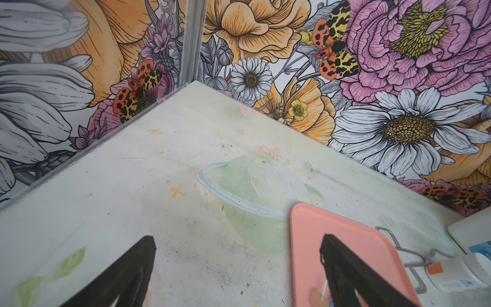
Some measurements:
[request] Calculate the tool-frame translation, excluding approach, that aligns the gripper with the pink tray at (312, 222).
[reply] Right: 13.5 centimeters and down: 17.1 centimeters.
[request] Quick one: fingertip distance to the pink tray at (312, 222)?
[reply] Around 27.3 centimeters.
